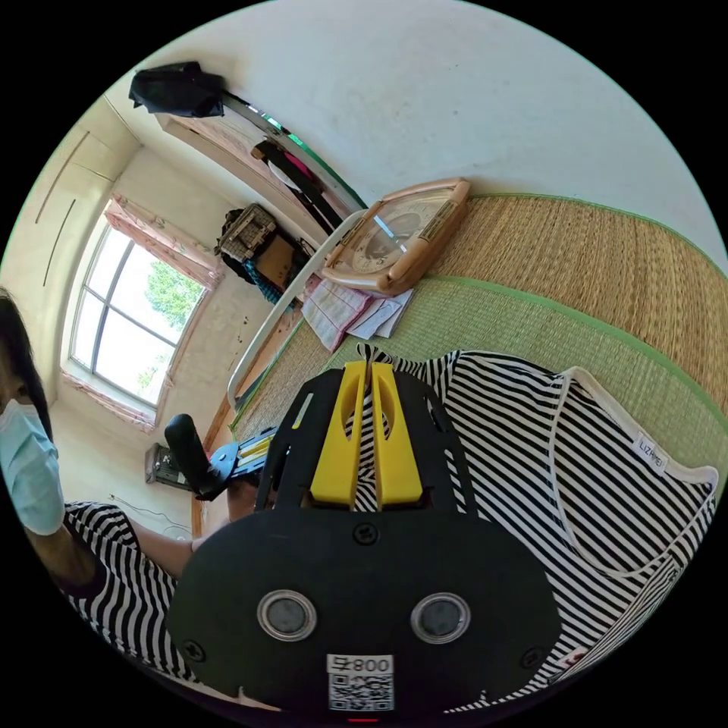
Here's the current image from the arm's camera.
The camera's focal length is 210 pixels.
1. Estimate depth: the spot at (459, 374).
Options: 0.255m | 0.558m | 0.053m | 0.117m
0.255m
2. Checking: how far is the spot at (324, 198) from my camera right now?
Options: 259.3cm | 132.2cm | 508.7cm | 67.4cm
67.4cm
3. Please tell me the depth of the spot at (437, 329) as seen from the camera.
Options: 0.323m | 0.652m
0.323m
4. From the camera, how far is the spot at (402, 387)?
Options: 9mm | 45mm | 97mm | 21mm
97mm
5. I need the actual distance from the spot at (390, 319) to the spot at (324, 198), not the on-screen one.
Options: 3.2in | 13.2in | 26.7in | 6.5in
26.7in
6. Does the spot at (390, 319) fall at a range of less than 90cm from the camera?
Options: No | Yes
Yes
